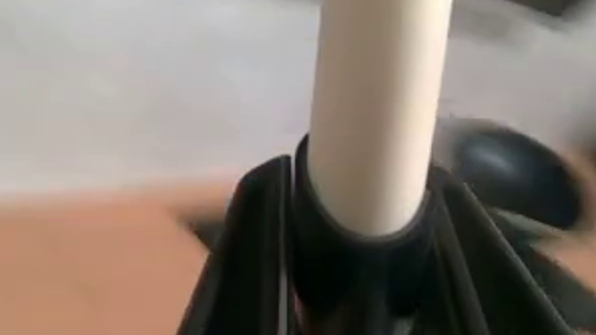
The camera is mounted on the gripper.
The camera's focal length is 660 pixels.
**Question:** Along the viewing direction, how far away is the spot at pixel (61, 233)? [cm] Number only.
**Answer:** 71.0

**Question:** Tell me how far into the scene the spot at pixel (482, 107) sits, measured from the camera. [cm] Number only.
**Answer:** 135.8

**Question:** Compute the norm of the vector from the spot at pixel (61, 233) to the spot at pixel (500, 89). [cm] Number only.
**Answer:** 95.4

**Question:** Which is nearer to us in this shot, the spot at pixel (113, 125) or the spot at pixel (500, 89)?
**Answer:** spot at pixel (113, 125)

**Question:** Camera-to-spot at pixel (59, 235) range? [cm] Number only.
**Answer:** 70.5

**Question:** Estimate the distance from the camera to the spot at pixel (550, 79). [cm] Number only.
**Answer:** 145.3

